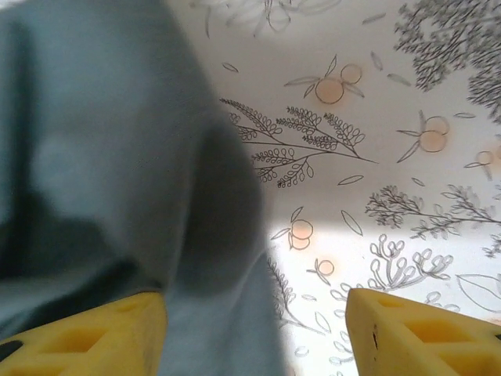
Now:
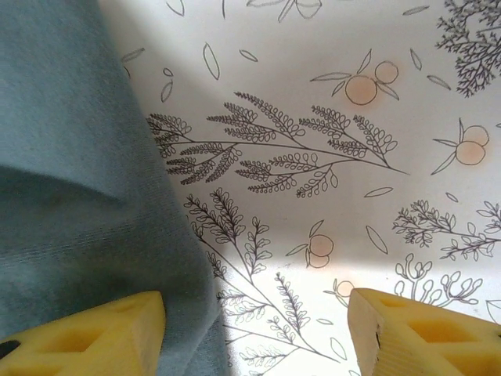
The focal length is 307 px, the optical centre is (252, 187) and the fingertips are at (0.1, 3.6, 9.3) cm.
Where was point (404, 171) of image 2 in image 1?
[372, 160]
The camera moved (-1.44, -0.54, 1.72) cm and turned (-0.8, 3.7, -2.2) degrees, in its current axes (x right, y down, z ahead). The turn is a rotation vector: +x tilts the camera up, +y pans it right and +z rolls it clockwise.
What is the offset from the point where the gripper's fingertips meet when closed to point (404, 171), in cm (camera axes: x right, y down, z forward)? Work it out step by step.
Same point in image 1: (372, 160)
Lens distortion: small
Without the rotation = (372, 160) rotated by (0.8, -3.7, 2.2) degrees = (351, 160)
Disparity in x = 351 - 404 = -53 px
Pixels from centre = 351 - 252 = 99 px
Depth = (focal length · move right - pixels from centre · move ahead) / disparity = (307 · (-1.44) - 99 · 1.72) / (-53) = (-442.08 - 170.28) / (-53) = -612.36 / (-53) = 11.6 cm
Right of the camera = (x - centre x) · depth / focal length = (404 - 252) · 11.6 / 307 = 5.7 cm
Down from the camera = (y - centre y) · depth / focal length = (171 - 187) · 11.6 / 307 = -0.6 cm
Offset = (right, down, depth) - fingertips = (5.7, -0.6, 11.6) - (0.1, 3.6, 9.3) = (5.6, -4.2, 2.3) cm
Is that point where the fingertips would close? no
